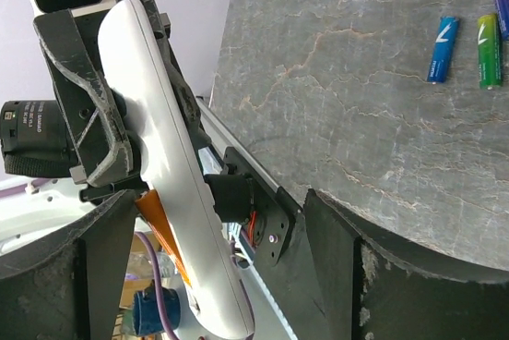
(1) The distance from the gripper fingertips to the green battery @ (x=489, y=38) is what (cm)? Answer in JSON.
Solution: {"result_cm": 18.7}
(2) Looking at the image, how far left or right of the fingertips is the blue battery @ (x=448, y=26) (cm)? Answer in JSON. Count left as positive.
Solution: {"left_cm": -14.9}
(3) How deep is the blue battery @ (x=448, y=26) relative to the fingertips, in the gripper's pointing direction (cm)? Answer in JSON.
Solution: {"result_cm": 12.8}
